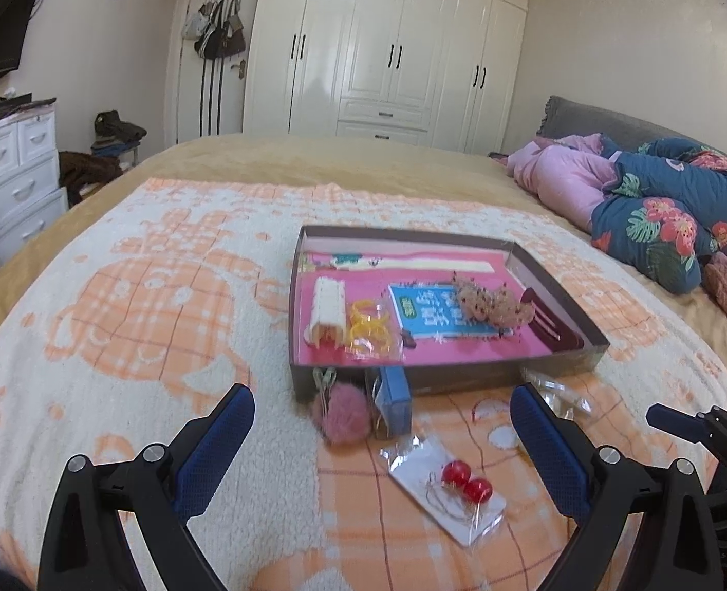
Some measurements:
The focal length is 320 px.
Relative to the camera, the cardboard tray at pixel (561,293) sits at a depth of 33 centimetres.
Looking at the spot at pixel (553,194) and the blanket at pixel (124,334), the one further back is the spot at pixel (553,194).
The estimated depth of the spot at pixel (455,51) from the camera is 206 centimetres.
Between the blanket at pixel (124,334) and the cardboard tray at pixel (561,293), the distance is 47 centimetres.
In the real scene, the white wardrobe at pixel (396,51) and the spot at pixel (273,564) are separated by 291 centimetres, point to point.
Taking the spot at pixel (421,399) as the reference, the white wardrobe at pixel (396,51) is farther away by 182 centimetres.
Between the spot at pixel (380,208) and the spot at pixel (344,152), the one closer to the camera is the spot at pixel (380,208).
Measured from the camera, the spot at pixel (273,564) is 11 centimetres away.
